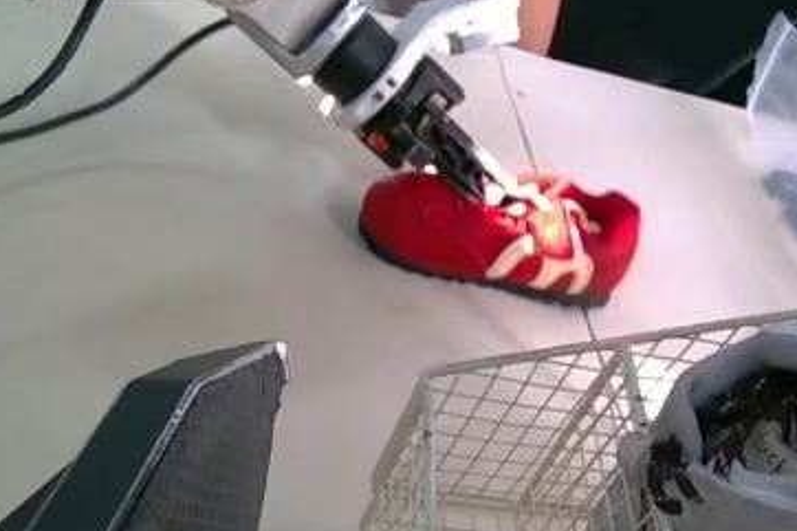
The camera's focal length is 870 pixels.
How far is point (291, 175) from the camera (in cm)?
50.8
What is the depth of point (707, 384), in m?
0.265
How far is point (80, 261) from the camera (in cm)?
41.0
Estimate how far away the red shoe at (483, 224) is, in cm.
51.3
